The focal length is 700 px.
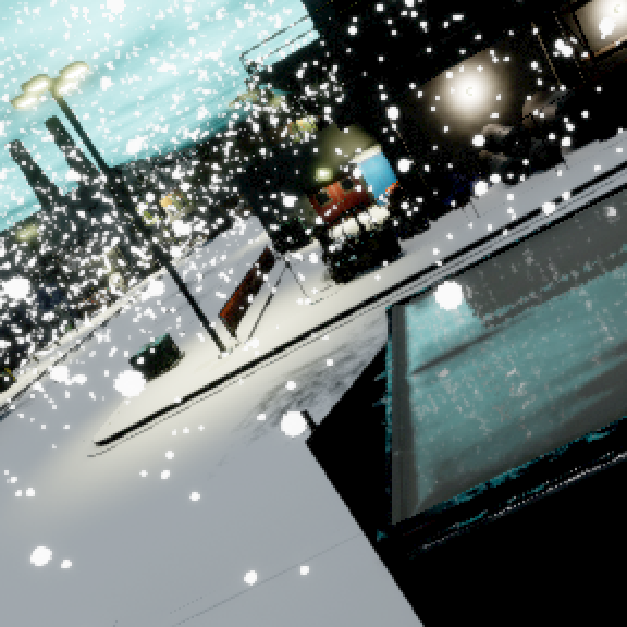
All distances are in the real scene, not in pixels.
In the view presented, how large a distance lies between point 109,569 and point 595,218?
1236 centimetres

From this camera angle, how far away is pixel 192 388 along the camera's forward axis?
22.1 metres

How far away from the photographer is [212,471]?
15526mm

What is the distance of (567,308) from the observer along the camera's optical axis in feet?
10.8

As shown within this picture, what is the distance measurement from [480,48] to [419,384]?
27.2 meters

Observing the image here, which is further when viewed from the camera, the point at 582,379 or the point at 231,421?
the point at 231,421

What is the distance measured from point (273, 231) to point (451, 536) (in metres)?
37.8

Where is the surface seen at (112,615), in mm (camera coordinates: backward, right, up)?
(-12060, -3266, -4990)

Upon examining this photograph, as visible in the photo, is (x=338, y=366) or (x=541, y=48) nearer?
(x=338, y=366)

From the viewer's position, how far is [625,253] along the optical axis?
348 cm

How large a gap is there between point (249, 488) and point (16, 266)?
7123cm

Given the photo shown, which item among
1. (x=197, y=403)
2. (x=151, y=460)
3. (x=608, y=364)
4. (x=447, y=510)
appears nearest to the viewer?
(x=447, y=510)

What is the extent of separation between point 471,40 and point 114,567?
76.2 ft

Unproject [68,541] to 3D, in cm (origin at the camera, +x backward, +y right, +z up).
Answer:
(-1661, -546, -516)

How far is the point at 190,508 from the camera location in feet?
47.0

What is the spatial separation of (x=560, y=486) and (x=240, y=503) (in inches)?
452

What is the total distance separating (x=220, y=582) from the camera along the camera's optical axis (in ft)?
36.0

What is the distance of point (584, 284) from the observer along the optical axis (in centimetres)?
343

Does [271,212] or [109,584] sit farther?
[271,212]

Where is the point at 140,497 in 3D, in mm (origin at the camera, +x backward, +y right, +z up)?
(-16582, -3877, -4212)

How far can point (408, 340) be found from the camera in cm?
413

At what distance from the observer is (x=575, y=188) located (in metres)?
19.0

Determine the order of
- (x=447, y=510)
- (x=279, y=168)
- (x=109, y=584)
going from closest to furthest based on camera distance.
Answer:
(x=447, y=510) → (x=109, y=584) → (x=279, y=168)
